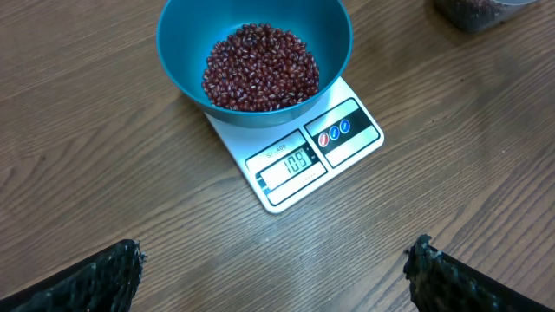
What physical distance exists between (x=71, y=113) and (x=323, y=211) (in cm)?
30.8

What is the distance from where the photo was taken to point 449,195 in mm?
303

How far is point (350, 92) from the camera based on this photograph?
31.7 centimetres

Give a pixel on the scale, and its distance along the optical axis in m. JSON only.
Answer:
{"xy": [303, 160], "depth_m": 0.292}

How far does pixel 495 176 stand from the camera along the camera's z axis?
0.311 metres

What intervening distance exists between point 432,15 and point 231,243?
1.315 ft

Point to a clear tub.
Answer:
[473,11]

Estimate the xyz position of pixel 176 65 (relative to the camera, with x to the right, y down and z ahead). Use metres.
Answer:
(-0.091, -0.081, 0.250)

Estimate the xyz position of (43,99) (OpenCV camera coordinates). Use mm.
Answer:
(-278, -68, 329)

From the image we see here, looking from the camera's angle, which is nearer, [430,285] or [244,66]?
[430,285]

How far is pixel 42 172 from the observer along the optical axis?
299mm

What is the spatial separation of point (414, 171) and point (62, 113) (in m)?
0.406

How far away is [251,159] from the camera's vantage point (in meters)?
0.289

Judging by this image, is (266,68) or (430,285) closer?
(430,285)

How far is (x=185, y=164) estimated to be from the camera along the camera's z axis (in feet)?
1.005

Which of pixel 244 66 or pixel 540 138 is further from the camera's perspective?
pixel 540 138

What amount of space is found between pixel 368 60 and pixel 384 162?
13.8 centimetres

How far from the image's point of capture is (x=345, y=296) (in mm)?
267

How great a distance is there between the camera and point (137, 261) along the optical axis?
96 millimetres
